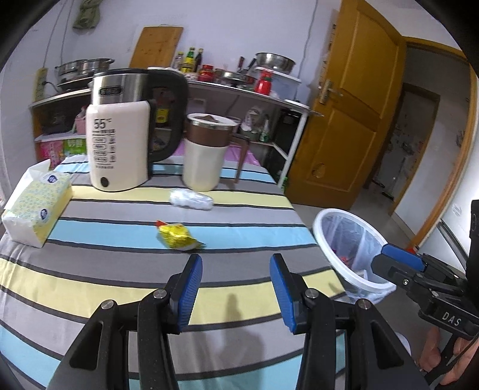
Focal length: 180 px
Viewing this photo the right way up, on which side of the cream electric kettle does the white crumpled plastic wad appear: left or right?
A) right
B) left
A
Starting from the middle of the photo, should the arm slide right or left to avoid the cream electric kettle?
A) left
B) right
B
